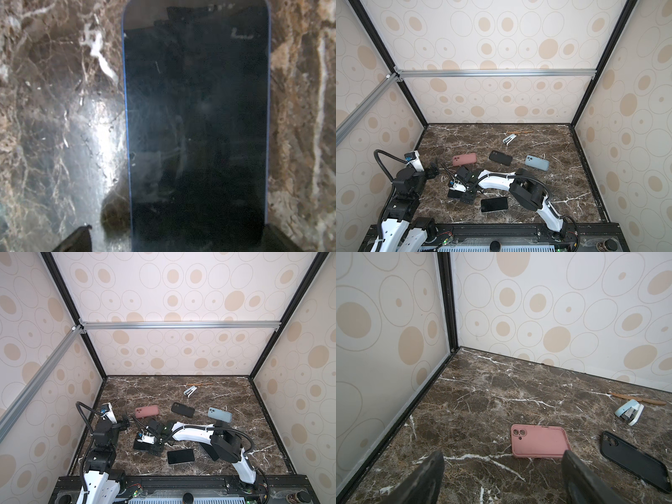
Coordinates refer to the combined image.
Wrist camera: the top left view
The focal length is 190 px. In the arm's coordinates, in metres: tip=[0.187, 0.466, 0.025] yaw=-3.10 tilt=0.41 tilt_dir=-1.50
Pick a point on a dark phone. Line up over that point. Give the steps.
Dark phone: pixel (197, 136)
Spot straight below the gripper: (174, 222)
Gap right in the picture ≈ 0.012 m
Gap up in the picture ≈ 0.047 m
Picture right, in the arm's axes = (cos(yaw), sin(yaw)) = (cos(-3.10), sin(-3.10)) = (-0.999, -0.042)
Picture up, in the arm's axes = (-sin(yaw), cos(yaw)) = (0.042, -0.999)
Move = gap right × picture right + gap up × picture up = 0.012 × (-0.999, -0.042) + 0.047 × (0.042, -0.999) = (-0.010, -0.047) m
New position = tip + move = (0.187, 0.466) + (-0.010, -0.047) = (0.177, 0.419) m
Distance to move = √((-0.010)² + (-0.047)²) = 0.048 m
Lined up already (within 0.02 m)? 0.048 ≥ 0.02, so no
